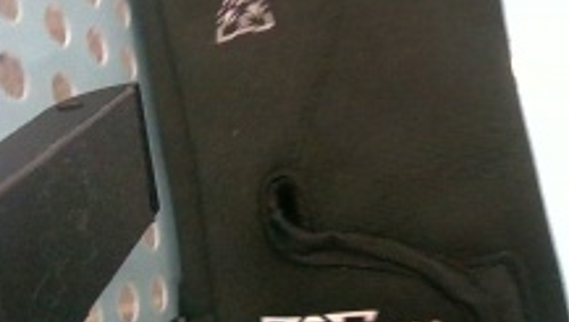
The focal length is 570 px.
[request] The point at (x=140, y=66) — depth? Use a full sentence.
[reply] The point at (x=140, y=66) lies at roughly 151 millimetres from the camera.
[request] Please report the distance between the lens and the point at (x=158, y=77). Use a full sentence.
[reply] In camera coordinates, the point at (x=158, y=77) has a depth of 149 millimetres.
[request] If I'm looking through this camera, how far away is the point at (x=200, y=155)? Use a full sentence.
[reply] The camera is separated from the point at (x=200, y=155) by 146 millimetres.
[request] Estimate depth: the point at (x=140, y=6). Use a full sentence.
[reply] The camera is separated from the point at (x=140, y=6) by 152 millimetres.
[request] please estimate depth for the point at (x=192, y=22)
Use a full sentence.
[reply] The estimated depth of the point at (x=192, y=22) from the camera is 145 millimetres.
